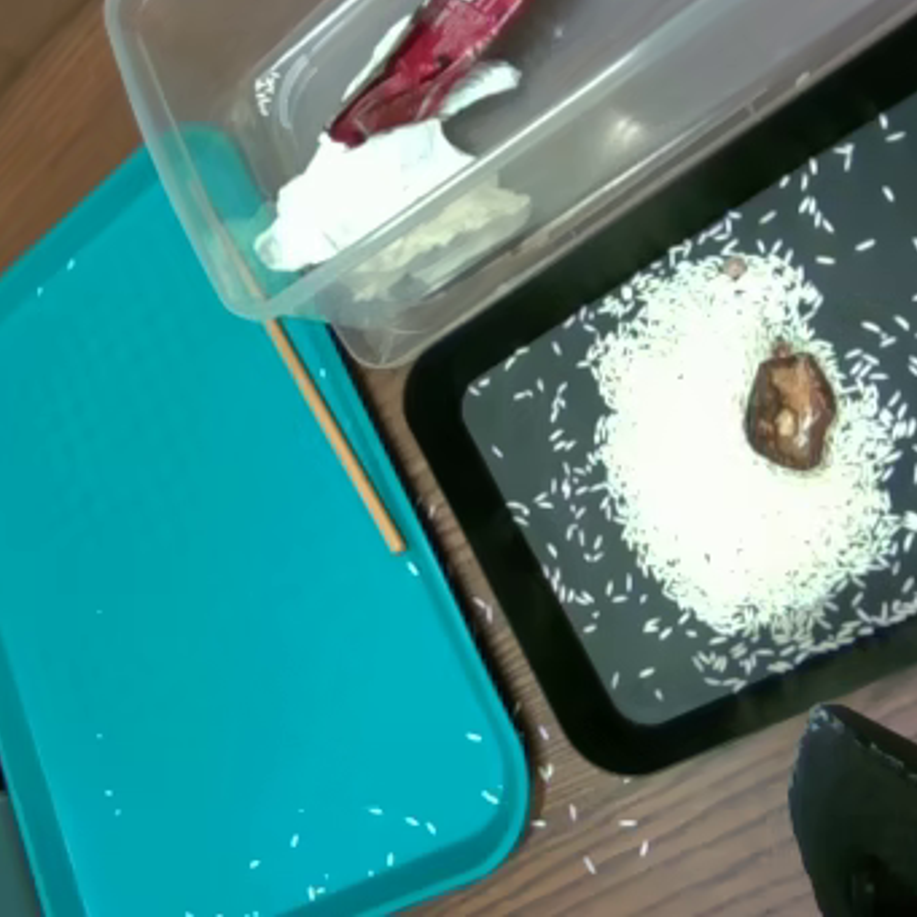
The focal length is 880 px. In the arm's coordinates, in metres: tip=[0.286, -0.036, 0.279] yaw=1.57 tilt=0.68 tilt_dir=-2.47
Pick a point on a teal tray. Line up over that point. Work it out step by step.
Teal tray: pixel (262, 751)
Going straight down, the gripper lands at: (697, 576)
Error right in the picture ≈ -0.208 m
Error up in the picture ≈ -0.095 m
Picture right, in the arm's axes = (cos(yaw), sin(yaw)) = (cos(1.57), sin(1.57)) = (0.001, 1.000)
Picture up, in the arm's axes = (-sin(yaw), cos(yaw)) = (-1.000, 0.001)
Move = error right × picture right + error up × picture up = -0.208 × (0.001, 1.000) + (-0.095) × (-1.000, 0.001) = (0.095, -0.208) m
Target = tip + move = (0.286, -0.036) + (0.095, -0.208) = (0.381, -0.244) m
Distance to move = √(0.095² + (-0.208)²) = 0.229 m
Lined up before moving (within 0.02 m)? 0.229 ≥ 0.02, so no
